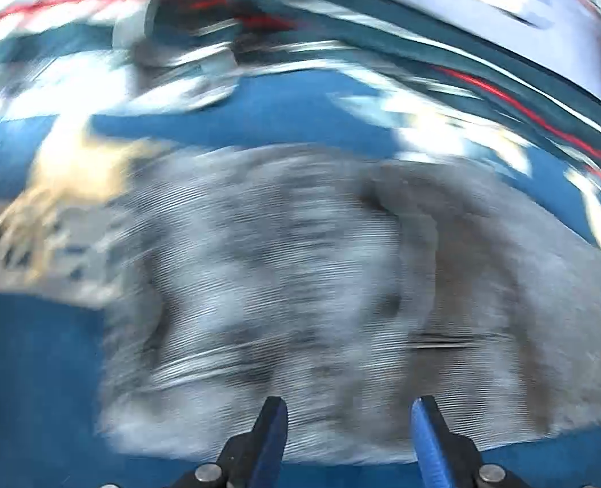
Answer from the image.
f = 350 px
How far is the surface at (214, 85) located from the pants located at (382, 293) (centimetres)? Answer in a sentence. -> A straight line from the surface at (214, 85) to the pants located at (382, 293) would be 23.0 centimeters long.
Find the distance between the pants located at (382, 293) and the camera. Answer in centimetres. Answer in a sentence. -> The distance between the lens and the pants located at (382, 293) is 17.9 centimeters.
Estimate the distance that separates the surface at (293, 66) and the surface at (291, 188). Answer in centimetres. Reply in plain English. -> Straight-line distance, the surface at (293, 66) to the surface at (291, 188): 19.4 centimeters.
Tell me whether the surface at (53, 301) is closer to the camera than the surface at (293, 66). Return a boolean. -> true
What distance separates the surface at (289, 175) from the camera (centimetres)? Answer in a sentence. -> The surface at (289, 175) sits 18.9 centimeters from the camera.
